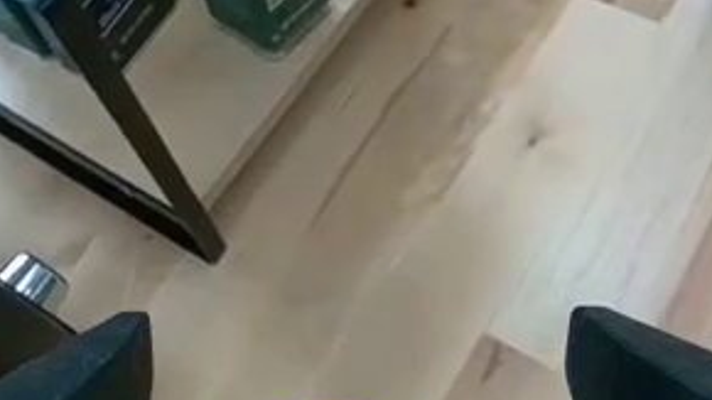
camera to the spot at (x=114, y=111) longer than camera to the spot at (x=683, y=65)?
No.
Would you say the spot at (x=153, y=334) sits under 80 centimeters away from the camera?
Yes.
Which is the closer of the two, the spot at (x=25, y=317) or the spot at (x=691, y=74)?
The spot at (x=25, y=317).
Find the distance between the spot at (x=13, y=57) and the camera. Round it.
Approx. 37 centimeters.
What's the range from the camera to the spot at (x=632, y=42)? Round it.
Approx. 40 centimeters.
